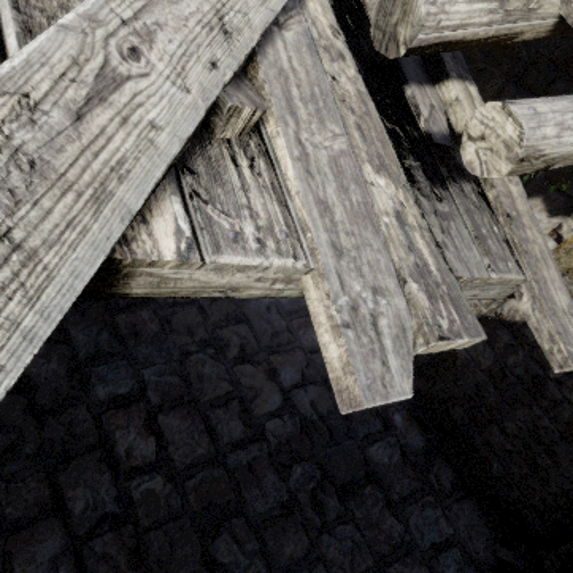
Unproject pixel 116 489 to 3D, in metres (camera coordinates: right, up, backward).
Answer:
(-2.46, -2.96, -6.86)

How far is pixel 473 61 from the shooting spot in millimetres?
8536

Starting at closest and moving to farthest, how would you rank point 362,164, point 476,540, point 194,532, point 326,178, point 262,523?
point 326,178 → point 362,164 → point 194,532 → point 262,523 → point 476,540

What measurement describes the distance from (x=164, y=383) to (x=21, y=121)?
7252mm

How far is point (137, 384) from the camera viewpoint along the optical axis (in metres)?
8.03

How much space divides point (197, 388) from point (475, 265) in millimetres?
5937

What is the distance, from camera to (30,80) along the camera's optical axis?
5.00 ft

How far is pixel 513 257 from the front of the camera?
4.05 metres

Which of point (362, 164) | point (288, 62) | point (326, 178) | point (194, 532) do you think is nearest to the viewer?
point (326, 178)

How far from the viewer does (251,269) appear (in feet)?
6.79

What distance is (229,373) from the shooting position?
8.88 m

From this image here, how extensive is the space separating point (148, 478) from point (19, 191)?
6.73m

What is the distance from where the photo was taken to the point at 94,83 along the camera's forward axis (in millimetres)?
1694

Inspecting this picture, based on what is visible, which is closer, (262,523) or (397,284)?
(397,284)

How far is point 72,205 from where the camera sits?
4.73ft

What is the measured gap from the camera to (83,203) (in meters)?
1.47

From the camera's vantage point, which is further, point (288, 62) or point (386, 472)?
point (386, 472)

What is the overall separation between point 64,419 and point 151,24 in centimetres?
663

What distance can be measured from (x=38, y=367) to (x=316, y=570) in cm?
528

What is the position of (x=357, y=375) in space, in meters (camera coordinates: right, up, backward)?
(0.29, -0.39, -2.18)

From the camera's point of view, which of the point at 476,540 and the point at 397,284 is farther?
the point at 476,540

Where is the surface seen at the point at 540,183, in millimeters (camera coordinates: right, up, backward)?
(3297, 1309, -7442)

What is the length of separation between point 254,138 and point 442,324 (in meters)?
1.34
